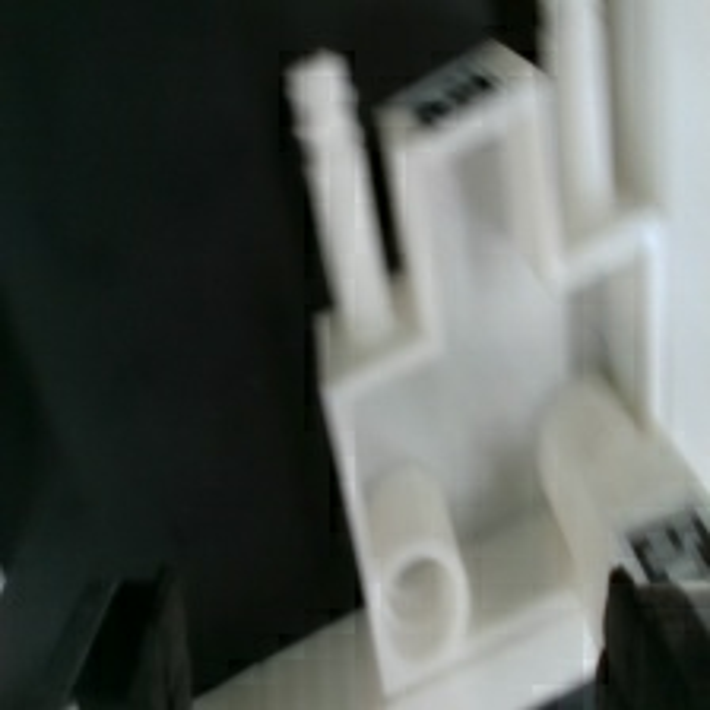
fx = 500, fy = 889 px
**Please identify which of the surface at (556, 179) and the surface at (293, 429) is nearest the camera.**
the surface at (556, 179)

**Work out how far the surface at (204, 353) is from the surface at (293, 429).**
3.4 cm

**How far is the surface at (603, 141) from where the picture was taken?**
14.9 cm

